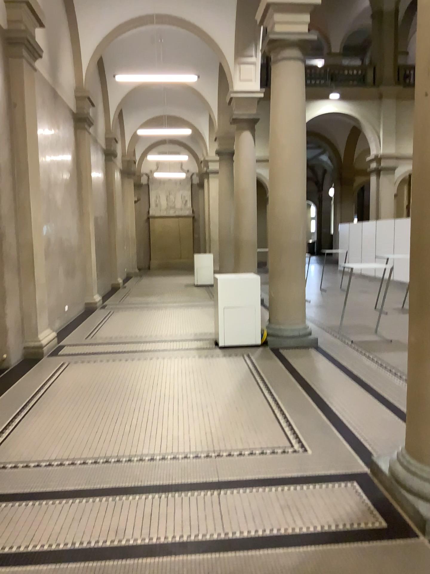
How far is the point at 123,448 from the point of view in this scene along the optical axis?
3.53 m

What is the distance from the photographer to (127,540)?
2.46m

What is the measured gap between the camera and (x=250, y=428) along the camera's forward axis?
3832mm

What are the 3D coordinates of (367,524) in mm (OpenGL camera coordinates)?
(810, -1289, -2523)

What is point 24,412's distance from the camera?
13.8ft

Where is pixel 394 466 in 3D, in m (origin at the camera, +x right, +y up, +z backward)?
(1.07, -1.10, -2.83)

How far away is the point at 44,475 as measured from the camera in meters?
3.16

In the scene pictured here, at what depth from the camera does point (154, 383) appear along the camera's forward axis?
4961 mm

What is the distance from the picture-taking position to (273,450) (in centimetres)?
344

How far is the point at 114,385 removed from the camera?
193 inches

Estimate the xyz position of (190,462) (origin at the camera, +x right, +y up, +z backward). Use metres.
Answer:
(-0.16, -1.25, -3.29)

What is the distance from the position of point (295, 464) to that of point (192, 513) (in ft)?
2.84

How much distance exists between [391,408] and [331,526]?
75.9 inches

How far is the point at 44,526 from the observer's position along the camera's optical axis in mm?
2592

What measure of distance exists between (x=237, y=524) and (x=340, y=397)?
2.17m
